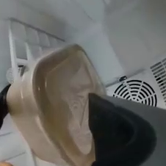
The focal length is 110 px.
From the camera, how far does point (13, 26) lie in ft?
0.41

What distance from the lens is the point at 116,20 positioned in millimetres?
207

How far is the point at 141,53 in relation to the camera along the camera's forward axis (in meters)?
0.21

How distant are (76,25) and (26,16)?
10.3 cm

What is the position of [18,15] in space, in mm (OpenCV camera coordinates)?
(-90, -95, 119)

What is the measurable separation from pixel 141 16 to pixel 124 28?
0.04 metres

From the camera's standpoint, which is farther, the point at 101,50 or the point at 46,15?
the point at 101,50

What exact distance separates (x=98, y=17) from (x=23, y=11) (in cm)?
14.9

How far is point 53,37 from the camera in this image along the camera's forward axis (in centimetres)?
20.5

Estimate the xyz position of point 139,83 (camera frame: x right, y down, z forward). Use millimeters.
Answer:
(104, 5, 213)

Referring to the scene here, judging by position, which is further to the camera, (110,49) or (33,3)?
(110,49)

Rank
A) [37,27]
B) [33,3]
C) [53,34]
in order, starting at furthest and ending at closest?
[53,34] > [37,27] > [33,3]

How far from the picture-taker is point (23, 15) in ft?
0.41

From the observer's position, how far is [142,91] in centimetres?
21.3

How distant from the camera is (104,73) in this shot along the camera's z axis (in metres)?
0.24

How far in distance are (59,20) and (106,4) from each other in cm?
9.3

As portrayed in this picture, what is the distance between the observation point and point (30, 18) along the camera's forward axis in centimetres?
13.6
